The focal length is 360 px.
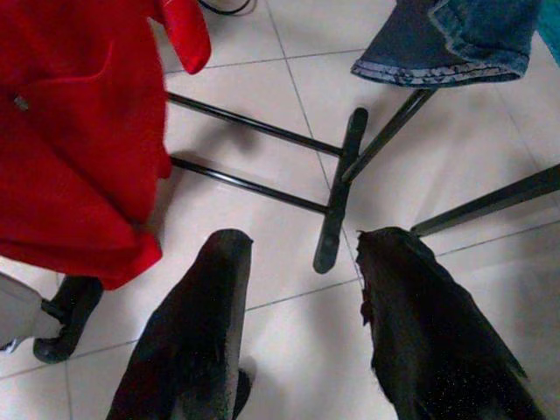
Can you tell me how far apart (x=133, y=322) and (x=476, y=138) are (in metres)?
0.847

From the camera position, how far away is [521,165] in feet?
2.755

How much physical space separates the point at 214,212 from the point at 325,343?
1.043 ft

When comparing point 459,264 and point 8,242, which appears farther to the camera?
point 459,264

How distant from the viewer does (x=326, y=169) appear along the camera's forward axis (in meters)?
0.742

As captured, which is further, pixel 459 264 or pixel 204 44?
pixel 459 264

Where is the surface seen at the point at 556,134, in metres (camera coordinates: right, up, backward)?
(0.694, 0.179, -0.880)

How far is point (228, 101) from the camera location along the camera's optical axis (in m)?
0.777

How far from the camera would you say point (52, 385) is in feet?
1.878

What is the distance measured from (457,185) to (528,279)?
256 mm

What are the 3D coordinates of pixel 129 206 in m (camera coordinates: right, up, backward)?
(-0.229, 0.000, -0.542)

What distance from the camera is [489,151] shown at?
843mm

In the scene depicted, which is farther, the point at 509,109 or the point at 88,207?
the point at 509,109

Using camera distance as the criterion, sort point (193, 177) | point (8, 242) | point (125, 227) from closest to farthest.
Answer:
point (8, 242)
point (125, 227)
point (193, 177)

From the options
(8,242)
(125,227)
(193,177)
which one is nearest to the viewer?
(8,242)

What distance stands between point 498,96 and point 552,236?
0.366m

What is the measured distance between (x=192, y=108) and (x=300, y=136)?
239 mm

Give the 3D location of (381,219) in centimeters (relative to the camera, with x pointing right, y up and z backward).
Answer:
(20.9, -2.7, -72.6)

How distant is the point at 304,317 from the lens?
2.115ft

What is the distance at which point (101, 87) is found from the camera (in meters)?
0.302

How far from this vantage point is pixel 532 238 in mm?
796

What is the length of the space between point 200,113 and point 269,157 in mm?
176

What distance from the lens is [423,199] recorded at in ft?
2.500
